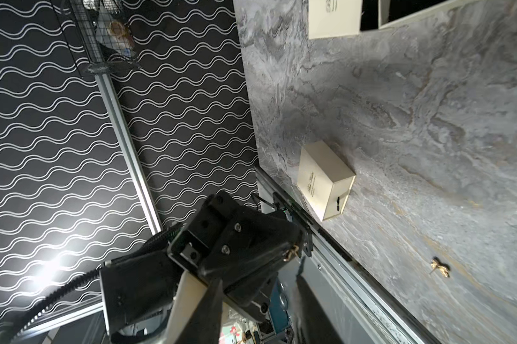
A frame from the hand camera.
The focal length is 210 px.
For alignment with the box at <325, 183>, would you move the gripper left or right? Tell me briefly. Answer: Compared with the jaws, the box at <325, 183> is off to the right.
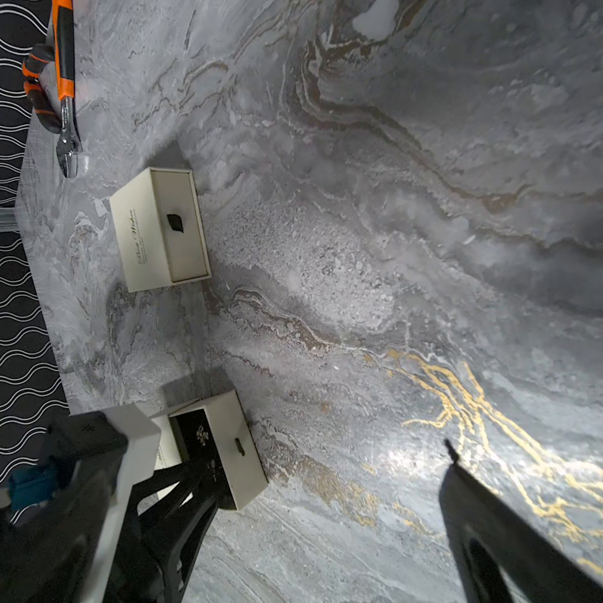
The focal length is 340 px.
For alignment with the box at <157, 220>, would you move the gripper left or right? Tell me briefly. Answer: Compared with the jaws, the box at <157, 220> is off to the left.
